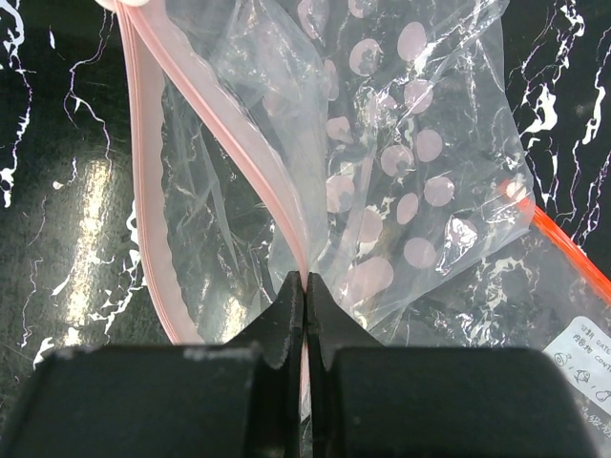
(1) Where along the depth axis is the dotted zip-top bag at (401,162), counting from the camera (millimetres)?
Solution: 301 millimetres
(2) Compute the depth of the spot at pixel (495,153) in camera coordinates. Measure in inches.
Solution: 12.5 inches
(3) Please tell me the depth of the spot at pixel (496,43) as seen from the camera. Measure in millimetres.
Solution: 308 millimetres
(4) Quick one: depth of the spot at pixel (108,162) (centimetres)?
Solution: 26.3 centimetres
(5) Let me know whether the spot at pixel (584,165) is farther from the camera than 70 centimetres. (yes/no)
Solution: No
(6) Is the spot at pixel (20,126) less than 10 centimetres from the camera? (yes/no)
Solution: No
